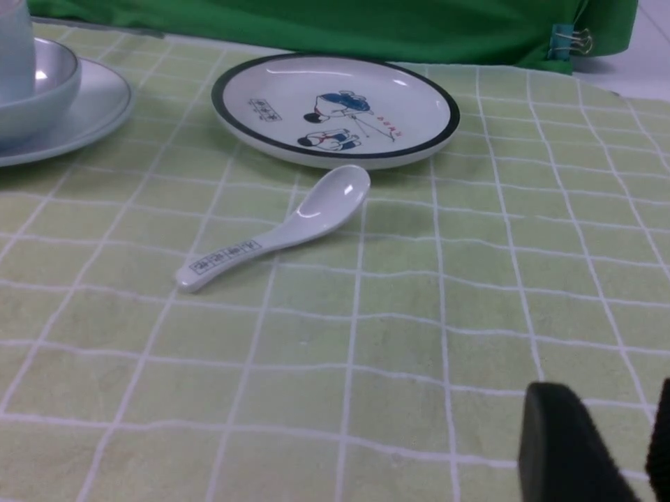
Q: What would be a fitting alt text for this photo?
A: A white spoon and a dark-rimmed plate with cartoon figures rest on a green checked tablecloth.
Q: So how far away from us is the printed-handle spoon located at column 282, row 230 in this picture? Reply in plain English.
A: 38.1 centimeters.
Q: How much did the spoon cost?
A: The photo doesn't show the spoon's price, so I can't tell.
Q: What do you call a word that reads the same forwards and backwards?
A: A palindrome
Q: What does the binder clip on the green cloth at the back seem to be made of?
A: Metal
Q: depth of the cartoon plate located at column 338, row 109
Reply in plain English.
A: Roughly 51.7 centimeters from the viewpoint.
